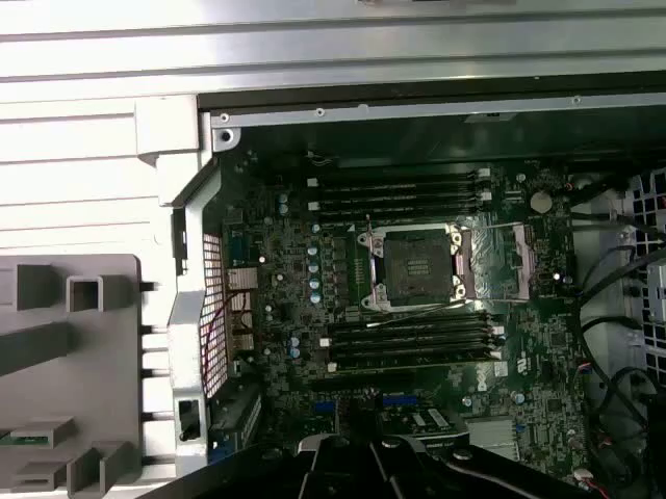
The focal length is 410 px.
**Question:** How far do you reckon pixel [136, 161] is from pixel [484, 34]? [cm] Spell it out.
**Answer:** Thirty-five centimetres.

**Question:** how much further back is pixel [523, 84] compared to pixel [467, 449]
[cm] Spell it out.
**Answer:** Ten centimetres.

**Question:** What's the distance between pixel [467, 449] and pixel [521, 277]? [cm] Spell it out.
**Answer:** Twenty-three centimetres.

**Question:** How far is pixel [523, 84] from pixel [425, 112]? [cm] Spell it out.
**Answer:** Six centimetres.

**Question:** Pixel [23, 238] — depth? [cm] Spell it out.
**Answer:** Thirty-eight centimetres.

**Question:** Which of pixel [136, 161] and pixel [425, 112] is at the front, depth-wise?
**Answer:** Pixel [425, 112].

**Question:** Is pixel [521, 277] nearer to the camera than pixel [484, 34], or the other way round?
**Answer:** Pixel [521, 277].

